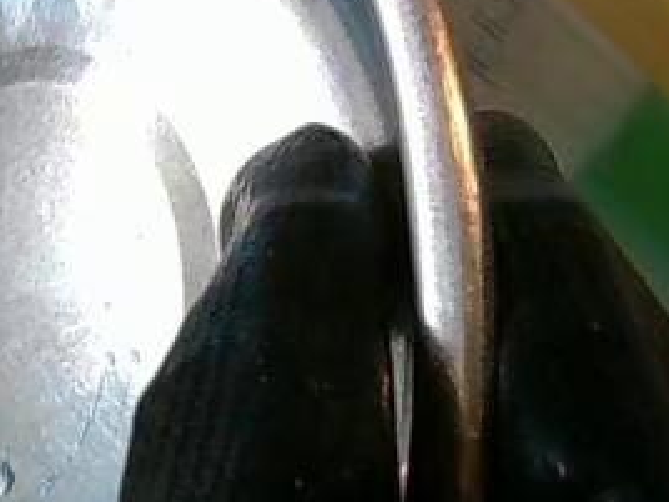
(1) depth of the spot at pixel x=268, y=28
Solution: 11.7 cm
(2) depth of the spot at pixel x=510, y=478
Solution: 6.4 cm
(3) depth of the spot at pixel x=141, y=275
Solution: 13.1 cm
